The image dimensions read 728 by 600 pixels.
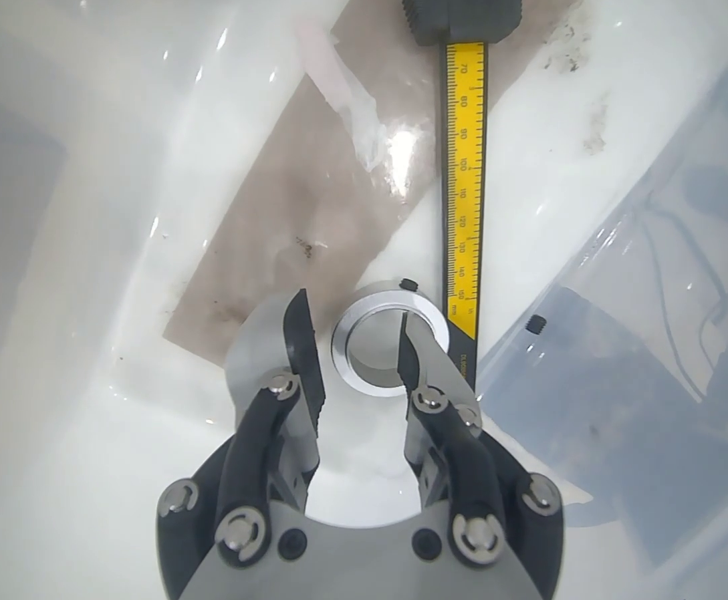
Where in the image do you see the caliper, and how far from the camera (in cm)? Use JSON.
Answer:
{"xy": [462, 172], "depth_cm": 12.0}

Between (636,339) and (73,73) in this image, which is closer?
(73,73)

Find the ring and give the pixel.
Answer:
[374, 298]

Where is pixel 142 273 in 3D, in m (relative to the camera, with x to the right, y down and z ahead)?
(-0.092, -0.011, 0.129)

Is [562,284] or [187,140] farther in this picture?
[562,284]

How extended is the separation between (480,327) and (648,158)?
9.9 cm

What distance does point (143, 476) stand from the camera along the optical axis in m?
0.161

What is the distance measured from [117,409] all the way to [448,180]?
0.600ft

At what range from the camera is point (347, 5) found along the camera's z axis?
107mm

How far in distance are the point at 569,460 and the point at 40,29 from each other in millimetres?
312

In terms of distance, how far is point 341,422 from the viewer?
0.160 meters

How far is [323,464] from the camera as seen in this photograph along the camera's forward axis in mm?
167

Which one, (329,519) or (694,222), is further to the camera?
(329,519)

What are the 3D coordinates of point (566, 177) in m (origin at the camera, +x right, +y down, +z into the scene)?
(0.083, -0.050, 0.131)

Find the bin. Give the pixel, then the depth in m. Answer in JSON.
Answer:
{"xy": [105, 186], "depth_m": 0.118}

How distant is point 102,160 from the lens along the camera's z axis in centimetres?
11.5

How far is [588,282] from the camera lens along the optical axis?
5.77 inches

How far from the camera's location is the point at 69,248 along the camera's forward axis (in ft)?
0.405

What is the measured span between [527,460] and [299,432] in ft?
0.509

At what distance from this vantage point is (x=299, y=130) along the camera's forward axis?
0.118 m
